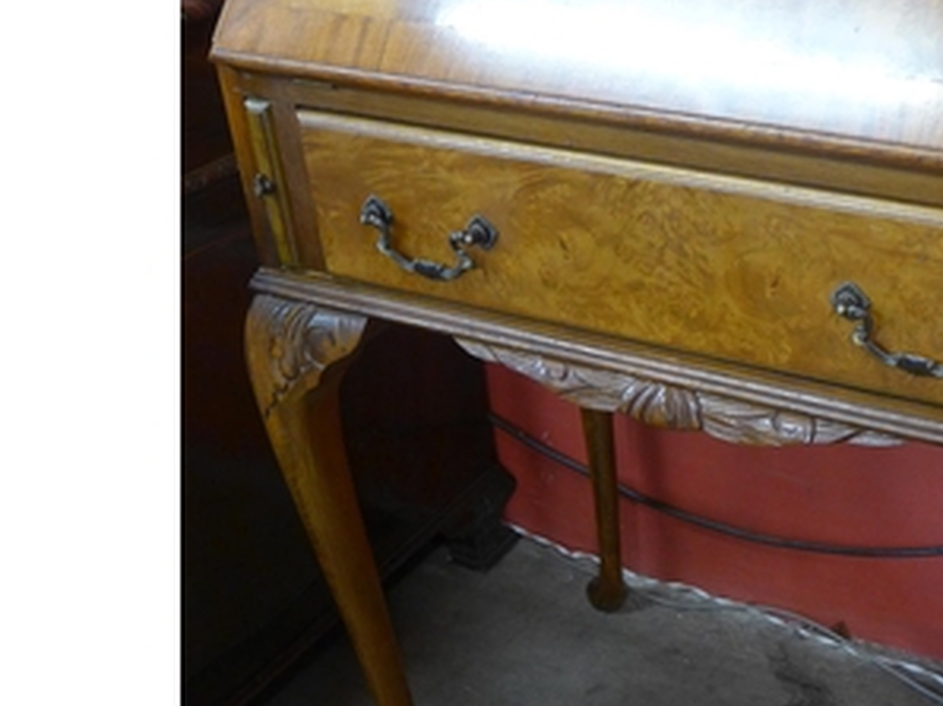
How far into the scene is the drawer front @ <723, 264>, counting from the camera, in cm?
~151.4 centimeters.
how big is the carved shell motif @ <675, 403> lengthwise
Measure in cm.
~33.9 centimeters.
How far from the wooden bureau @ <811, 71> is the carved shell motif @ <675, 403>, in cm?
~29.3 centimeters.
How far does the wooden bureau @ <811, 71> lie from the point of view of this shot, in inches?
~56.7 inches.
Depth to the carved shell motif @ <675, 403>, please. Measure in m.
~1.590 meters.
